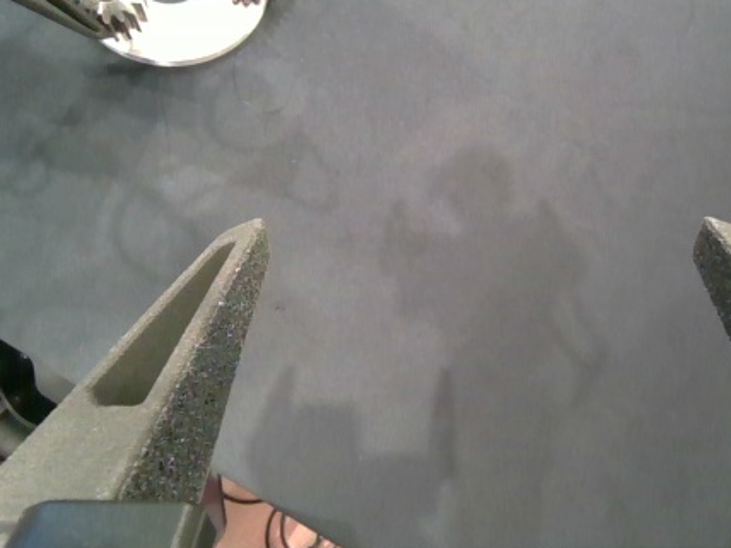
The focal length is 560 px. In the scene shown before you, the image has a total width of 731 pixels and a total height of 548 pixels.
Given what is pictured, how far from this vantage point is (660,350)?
392mm

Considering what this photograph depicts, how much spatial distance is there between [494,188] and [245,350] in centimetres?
21.0

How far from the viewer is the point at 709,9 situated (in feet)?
1.464

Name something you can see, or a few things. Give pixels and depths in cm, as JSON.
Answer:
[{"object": "disc", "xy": [185, 31], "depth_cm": 40.4}]

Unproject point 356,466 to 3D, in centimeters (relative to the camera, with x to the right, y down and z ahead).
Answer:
(-0.5, 12.6, 36.7)

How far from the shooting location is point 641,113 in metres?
0.424

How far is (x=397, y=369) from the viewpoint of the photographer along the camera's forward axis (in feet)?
1.243

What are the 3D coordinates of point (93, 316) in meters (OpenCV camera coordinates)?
(-0.171, 0.027, 0.374)

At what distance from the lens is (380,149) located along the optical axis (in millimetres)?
405

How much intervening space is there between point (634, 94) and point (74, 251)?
0.429 metres

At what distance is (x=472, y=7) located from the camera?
16.92 inches

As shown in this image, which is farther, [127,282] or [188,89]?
[188,89]

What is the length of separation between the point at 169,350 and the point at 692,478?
413 mm

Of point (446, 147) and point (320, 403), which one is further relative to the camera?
point (446, 147)

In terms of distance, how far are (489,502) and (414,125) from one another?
0.272 meters

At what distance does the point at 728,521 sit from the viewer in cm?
37.4

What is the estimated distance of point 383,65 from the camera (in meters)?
0.416
